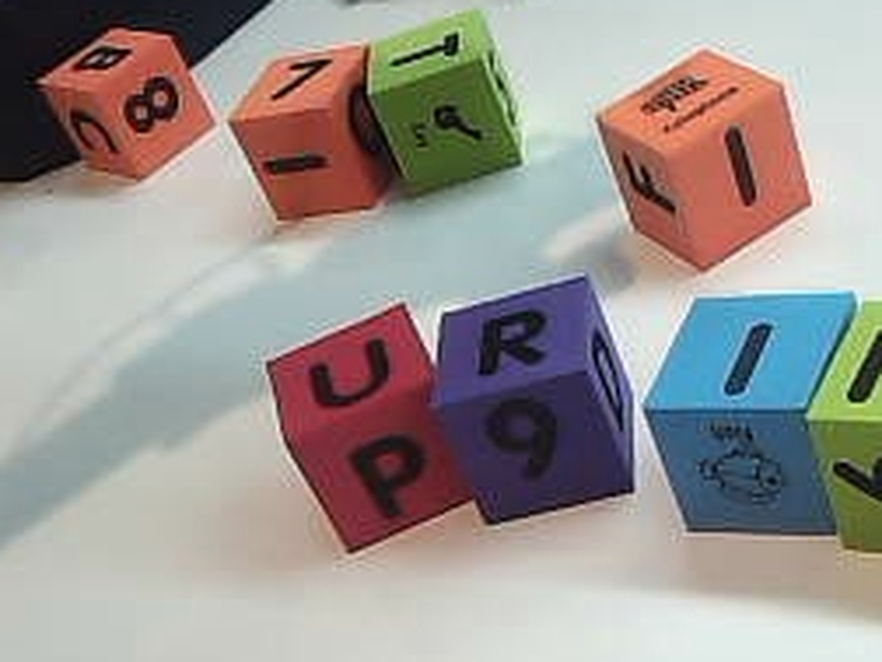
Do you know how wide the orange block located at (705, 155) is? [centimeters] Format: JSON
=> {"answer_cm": 7.1}
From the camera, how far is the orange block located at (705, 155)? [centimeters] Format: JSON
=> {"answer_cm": 55.8}
